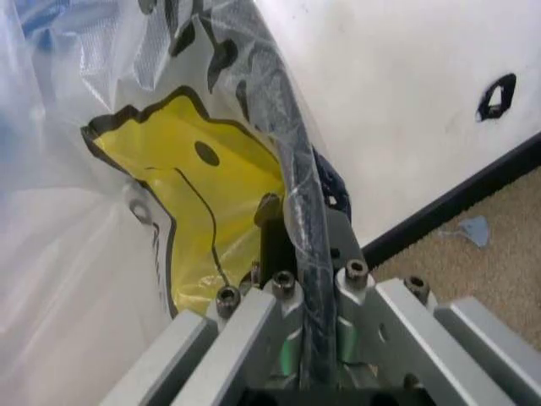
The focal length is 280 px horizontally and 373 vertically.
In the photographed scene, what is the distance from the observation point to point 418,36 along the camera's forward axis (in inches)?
14.59

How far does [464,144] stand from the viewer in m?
0.454

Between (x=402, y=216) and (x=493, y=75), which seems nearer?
(x=493, y=75)

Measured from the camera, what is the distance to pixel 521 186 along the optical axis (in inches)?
18.60

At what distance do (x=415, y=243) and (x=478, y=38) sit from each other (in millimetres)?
276

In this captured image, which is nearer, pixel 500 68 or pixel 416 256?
pixel 500 68

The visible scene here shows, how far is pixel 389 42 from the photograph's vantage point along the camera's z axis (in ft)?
1.216

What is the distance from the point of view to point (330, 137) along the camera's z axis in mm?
424

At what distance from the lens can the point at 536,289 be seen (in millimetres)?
393

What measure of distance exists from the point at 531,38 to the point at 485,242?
238 mm

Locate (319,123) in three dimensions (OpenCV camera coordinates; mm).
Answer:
(78, -91, 412)

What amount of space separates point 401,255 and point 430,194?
103 millimetres

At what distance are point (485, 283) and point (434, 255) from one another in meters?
0.083

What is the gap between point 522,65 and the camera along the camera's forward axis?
40.4cm

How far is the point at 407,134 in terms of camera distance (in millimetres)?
436

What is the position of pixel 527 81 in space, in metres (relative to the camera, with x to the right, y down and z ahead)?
(0.399, -0.140, 0.415)

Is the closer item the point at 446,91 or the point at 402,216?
the point at 446,91

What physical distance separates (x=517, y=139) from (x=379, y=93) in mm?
271

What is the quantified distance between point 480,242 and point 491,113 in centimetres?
16.1

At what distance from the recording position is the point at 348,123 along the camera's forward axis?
0.417m

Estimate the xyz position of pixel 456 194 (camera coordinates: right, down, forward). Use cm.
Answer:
(34.4, -1.2, 49.3)
